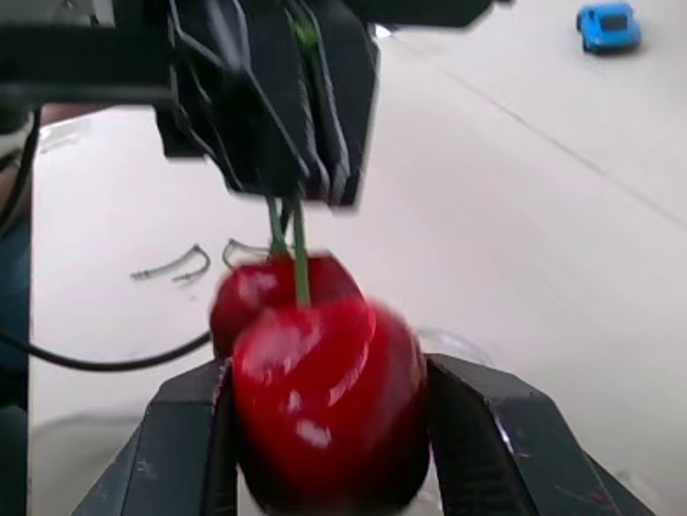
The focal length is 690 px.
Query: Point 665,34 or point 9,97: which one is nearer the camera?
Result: point 9,97
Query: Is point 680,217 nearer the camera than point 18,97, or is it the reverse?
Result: point 18,97
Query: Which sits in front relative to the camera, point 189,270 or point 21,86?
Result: point 21,86
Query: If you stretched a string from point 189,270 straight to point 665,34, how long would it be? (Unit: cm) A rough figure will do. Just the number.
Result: 48
